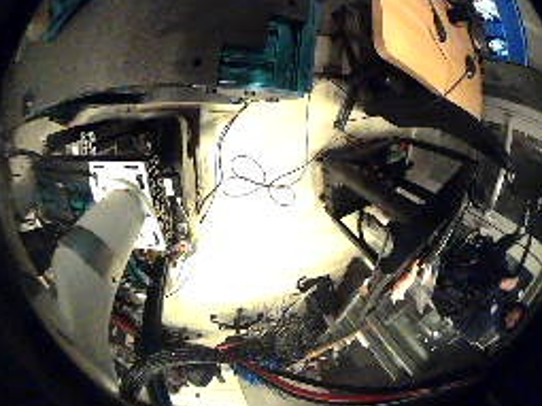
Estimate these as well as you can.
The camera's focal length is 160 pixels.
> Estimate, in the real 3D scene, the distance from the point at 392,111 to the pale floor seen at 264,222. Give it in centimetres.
About 111.0 centimetres, straight-line.
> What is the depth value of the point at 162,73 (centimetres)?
Around 11.1 centimetres.
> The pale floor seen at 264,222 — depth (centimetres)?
Approximately 129.5 centimetres.
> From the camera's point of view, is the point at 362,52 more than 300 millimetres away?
yes
